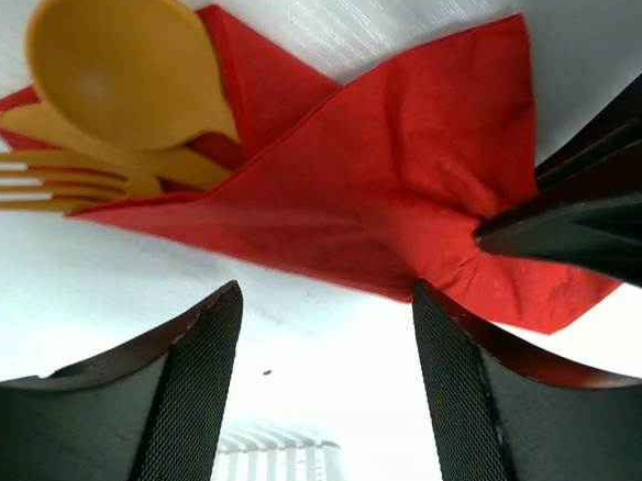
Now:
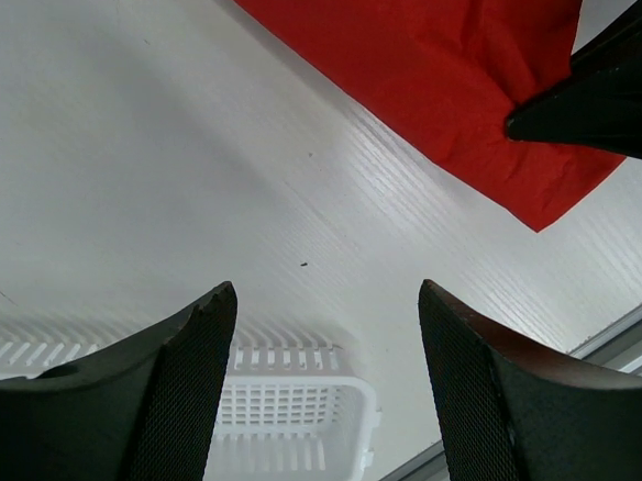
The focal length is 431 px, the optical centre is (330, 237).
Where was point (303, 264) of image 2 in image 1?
[267, 372]
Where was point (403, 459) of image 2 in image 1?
out of view
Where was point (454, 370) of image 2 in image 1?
on the gripper
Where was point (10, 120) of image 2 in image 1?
out of view
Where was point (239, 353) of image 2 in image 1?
hidden
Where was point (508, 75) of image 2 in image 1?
moved
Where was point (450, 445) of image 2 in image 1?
on the gripper
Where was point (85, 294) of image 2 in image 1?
hidden
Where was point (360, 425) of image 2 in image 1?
out of view
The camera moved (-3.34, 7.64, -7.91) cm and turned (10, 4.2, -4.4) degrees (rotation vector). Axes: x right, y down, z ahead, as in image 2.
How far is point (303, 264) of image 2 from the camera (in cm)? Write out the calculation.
In image 1: (267, 372)
Lens distortion: small
Corrected for the turn = (267, 372) rotated by (-10, -4.2, 4.4) degrees = (214, 456)
Parallax in y = 456 - 264 = 192 px
Pixels from centre = 456 - 237 = 219 px
Depth = (focal length * move down - pixels from centre * move ahead) / parallax = (431 * 7.64 - 219 * (-7.91)) / 192 = (3292.84 - (-1732.29)) / 192 = 5025.13 / 192 = 26.2 cm
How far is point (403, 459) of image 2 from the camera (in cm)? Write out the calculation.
In image 1: out of view, so can't triangulate
Depth: about 34.9 cm
